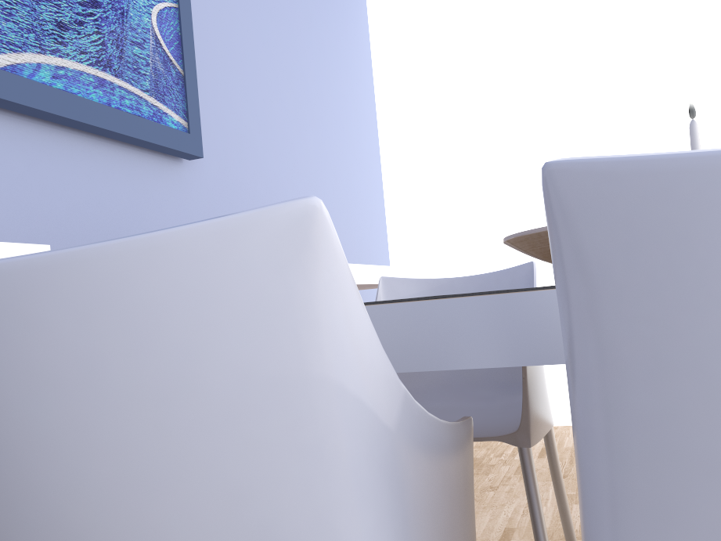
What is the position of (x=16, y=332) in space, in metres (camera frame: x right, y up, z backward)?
(-0.22, -0.04, -0.45)

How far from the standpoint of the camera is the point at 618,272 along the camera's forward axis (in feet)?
1.21

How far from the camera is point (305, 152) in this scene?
2.96 m

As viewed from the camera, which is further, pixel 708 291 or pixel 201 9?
pixel 201 9

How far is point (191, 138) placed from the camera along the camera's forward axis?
2028mm

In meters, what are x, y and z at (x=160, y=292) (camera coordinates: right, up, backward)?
(-0.12, -0.01, -0.43)

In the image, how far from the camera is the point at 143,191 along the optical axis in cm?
191

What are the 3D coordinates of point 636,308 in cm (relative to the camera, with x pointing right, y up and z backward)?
(15, -2, -36)

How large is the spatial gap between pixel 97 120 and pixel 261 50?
44.8 inches

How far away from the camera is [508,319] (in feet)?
2.07

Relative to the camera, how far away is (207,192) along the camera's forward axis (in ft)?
7.26

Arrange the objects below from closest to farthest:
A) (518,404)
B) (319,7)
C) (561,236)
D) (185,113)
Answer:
(561,236) < (518,404) < (185,113) < (319,7)

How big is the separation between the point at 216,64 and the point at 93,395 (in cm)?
207

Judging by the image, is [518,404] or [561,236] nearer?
[561,236]

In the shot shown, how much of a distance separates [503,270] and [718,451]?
5.13 ft

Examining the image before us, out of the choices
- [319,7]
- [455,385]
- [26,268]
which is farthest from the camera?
[319,7]

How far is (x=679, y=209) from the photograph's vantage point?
339 mm

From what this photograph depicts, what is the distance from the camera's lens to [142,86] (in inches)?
72.6

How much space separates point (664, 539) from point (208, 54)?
2210mm

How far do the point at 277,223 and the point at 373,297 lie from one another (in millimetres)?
3157

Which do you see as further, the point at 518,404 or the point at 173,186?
the point at 173,186

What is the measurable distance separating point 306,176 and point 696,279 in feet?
8.73

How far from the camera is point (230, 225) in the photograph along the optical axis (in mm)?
431
